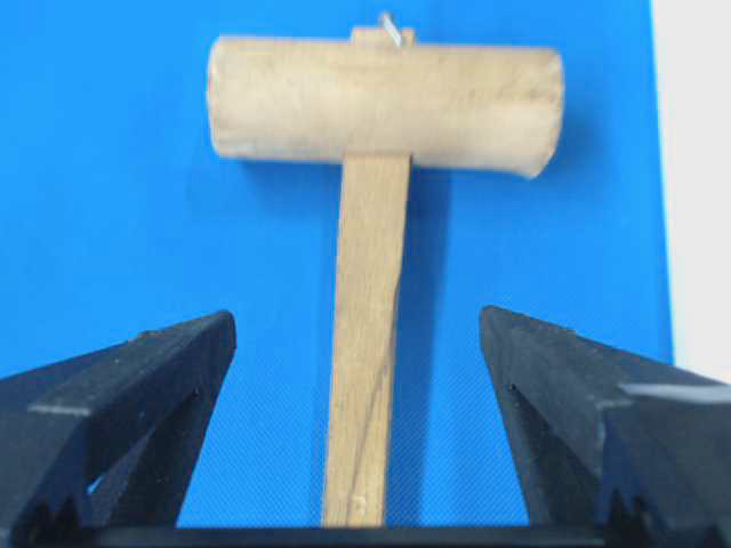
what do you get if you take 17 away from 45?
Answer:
45 minus 17 is 28.
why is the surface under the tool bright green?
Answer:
it isn't green, the surface is blue.
What's the camera depth reading for pixel (x=305, y=449), in millimeters? No need to be exact.
Answer:
238
How far away from the viewer does pixel (x=114, y=244) sit, in millimeters? No need to be exact.
Answer:
263
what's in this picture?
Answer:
a wooden mallet is lying on a blue surface, with the dark fingers of a gripper on either side of its handle.
From where this photo was taken, how far away is the handle at (x=366, y=377), in millimeters? No need to be exact.
Answer:
228
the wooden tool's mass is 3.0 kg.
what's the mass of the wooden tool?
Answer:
3.0 kg
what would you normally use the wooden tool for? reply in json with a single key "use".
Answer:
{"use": "hitting or tapping things"}
